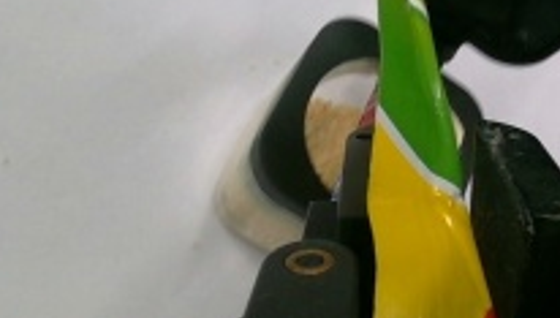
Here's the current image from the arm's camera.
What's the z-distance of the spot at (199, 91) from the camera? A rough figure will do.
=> 28 centimeters
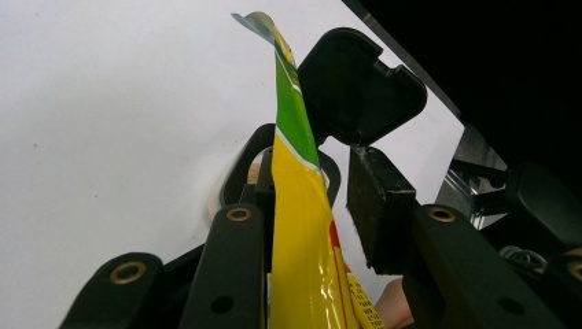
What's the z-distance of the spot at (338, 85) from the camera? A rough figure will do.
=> 18 centimeters
